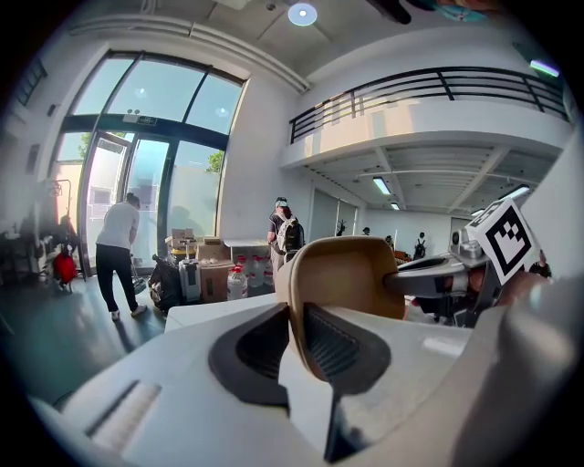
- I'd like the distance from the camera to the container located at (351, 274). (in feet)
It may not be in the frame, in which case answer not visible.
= 0.5
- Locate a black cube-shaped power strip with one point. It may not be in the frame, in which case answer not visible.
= not visible
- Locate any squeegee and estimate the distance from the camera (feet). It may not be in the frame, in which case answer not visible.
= not visible
